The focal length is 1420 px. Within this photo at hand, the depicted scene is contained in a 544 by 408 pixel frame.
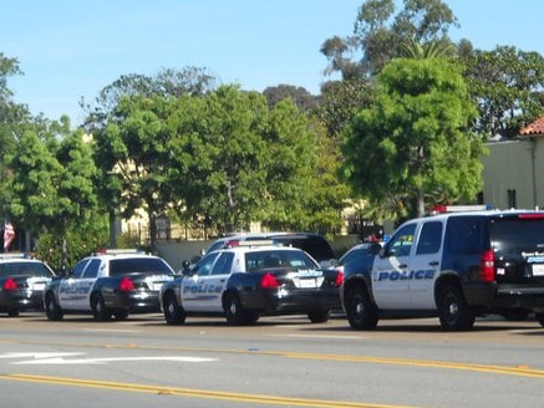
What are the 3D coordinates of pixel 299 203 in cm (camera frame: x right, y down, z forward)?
(99, -2, 5123)

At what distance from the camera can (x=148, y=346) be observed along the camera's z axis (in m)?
22.3

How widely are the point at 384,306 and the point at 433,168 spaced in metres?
20.3

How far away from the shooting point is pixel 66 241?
6067 centimetres

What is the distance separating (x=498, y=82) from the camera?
70.0 m

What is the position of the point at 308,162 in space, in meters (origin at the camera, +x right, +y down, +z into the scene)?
(1.29, -1.49, 50.80)

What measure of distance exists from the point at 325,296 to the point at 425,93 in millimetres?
17498

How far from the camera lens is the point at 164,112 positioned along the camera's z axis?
5806 cm

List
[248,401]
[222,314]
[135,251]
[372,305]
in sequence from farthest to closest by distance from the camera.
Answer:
1. [135,251]
2. [222,314]
3. [372,305]
4. [248,401]

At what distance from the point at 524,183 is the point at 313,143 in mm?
8454

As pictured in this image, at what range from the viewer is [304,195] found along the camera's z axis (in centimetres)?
5111

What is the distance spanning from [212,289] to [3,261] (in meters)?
13.2

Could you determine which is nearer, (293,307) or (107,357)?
(107,357)

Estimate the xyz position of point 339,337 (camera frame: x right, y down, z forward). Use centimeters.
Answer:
(108, 214, 2279)

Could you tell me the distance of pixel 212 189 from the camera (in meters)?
50.1

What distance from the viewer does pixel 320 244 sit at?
108 ft

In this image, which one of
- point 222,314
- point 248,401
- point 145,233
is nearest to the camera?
point 248,401

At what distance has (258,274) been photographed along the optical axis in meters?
27.8

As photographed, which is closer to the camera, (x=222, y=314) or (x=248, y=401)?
(x=248, y=401)

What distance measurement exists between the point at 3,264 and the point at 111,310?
7788mm

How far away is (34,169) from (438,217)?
39.4 meters

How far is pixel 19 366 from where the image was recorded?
19.0 metres
